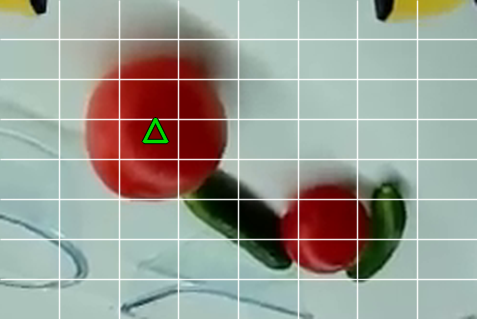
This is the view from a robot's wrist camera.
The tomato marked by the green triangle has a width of 6.8 cm.
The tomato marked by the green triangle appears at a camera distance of 17.9 cm.
